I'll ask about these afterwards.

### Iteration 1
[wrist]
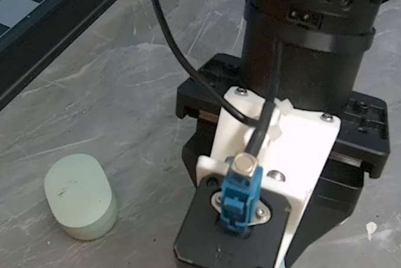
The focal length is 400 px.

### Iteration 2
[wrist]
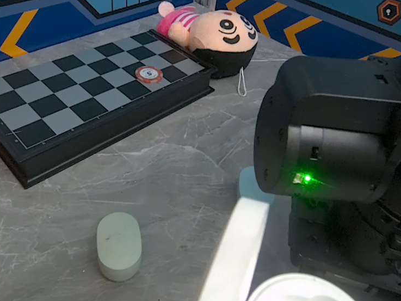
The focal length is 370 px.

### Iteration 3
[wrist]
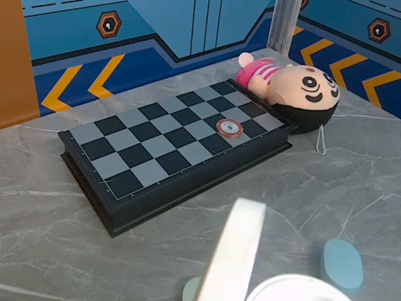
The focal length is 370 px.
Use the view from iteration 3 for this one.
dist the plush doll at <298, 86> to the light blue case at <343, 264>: 26.3 cm.
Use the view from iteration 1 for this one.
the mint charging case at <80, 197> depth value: 26.8 cm.
